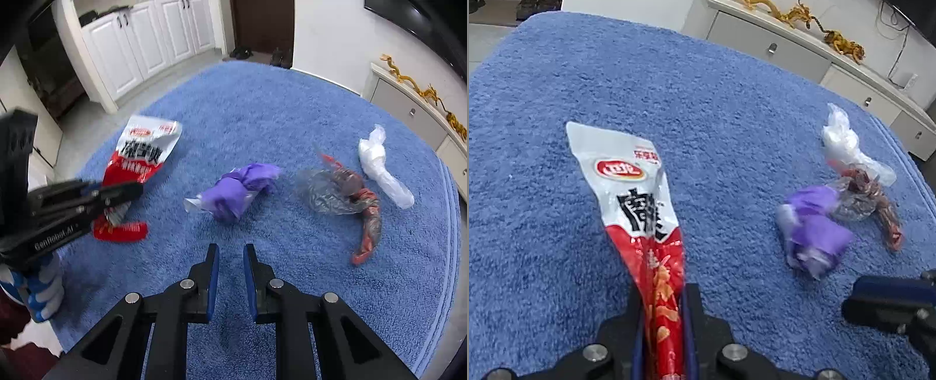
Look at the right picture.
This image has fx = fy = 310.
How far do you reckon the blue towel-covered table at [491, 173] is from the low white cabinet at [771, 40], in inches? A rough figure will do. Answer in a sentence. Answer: In the real scene, the blue towel-covered table at [491, 173] and the low white cabinet at [771, 40] are separated by 50 inches, point to point.
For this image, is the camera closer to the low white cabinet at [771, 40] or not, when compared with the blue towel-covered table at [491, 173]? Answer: no
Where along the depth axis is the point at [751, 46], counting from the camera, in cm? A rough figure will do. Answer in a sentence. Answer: The camera is separated from the point at [751, 46] by 119 centimeters.
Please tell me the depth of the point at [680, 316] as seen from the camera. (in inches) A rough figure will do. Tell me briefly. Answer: The point at [680, 316] sits 4 inches from the camera.
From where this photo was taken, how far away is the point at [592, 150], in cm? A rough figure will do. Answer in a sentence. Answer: Along the camera's viewing axis, the point at [592, 150] is 12 centimeters out.
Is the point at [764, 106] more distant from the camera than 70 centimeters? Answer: no
